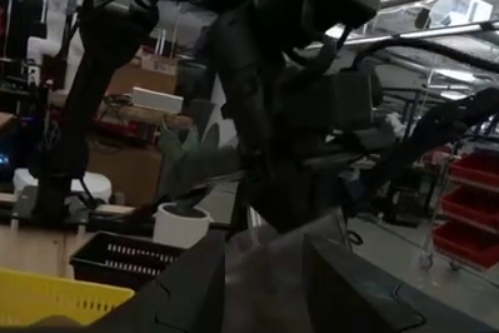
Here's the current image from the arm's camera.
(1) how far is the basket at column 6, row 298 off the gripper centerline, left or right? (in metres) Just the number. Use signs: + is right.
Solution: -0.224
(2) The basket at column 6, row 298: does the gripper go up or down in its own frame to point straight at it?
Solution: down
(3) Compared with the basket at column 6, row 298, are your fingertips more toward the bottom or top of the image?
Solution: top
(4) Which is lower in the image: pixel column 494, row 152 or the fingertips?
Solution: the fingertips
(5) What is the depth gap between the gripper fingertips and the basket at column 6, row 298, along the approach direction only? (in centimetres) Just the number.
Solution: 22.1
